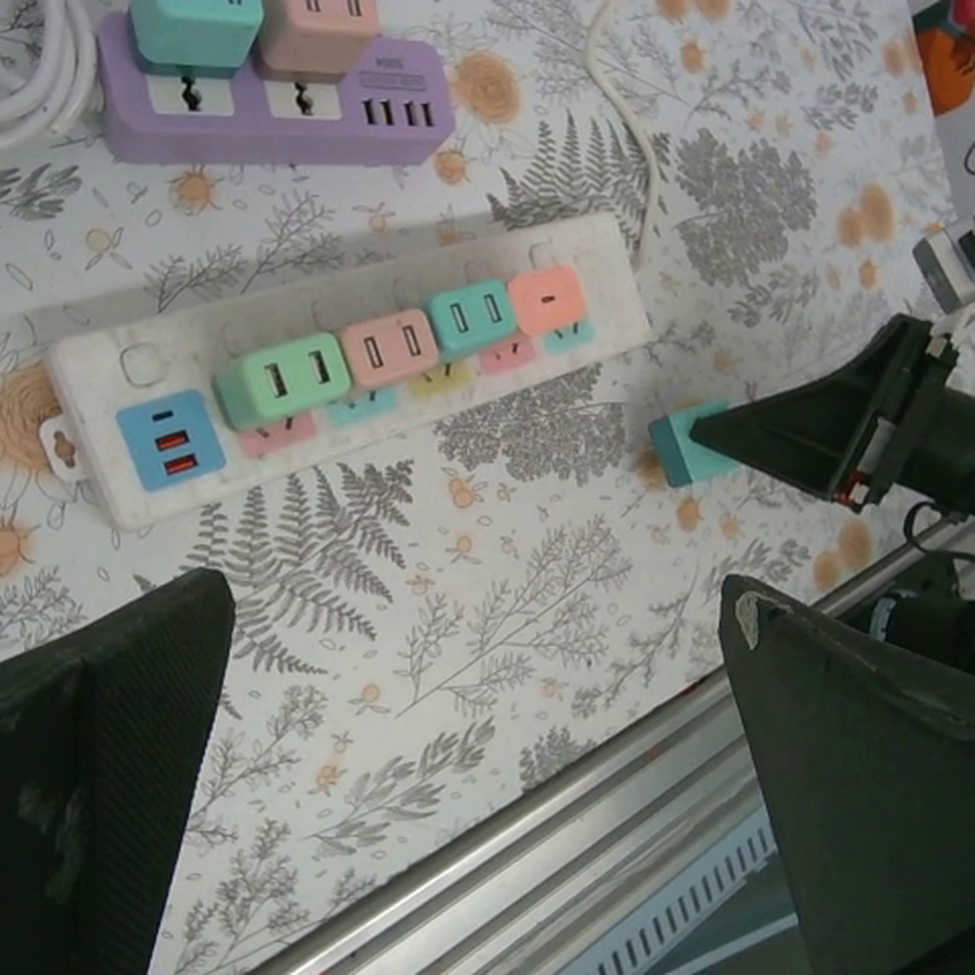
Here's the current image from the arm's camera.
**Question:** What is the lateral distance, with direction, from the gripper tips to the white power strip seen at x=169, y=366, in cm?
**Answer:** 12.1 centimeters left

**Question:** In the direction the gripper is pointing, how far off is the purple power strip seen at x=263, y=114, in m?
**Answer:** 0.262 meters

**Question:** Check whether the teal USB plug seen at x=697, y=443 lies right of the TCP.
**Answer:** yes

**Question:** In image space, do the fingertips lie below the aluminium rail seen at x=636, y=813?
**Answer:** no

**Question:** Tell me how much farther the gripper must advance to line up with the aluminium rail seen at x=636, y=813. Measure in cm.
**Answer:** 7.5 centimeters

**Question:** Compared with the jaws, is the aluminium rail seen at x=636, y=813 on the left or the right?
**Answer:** right

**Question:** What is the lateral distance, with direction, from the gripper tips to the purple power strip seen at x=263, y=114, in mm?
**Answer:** 92 millimeters left

